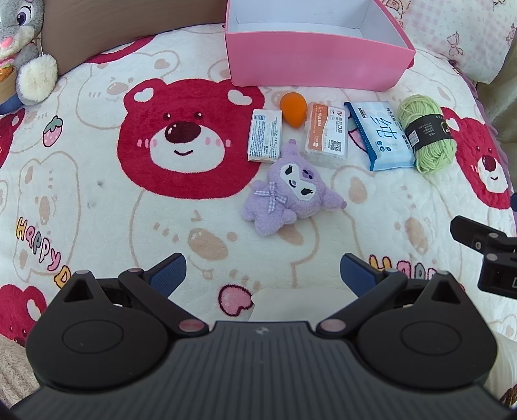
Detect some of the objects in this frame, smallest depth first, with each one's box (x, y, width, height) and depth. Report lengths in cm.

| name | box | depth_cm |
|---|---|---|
| pink box | [225, 0, 190, 91] | 26.3 |
| purple plush toy | [241, 139, 105, 97] | 26.4 |
| green yarn ball | [396, 95, 61, 79] | 27.4 |
| orange and white box | [305, 102, 44, 58] | 30.0 |
| blue wet wipes pack | [344, 101, 71, 70] | 30.2 |
| white small box | [248, 109, 34, 54] | 30.9 |
| orange egg-shaped object | [279, 92, 28, 36] | 31.9 |

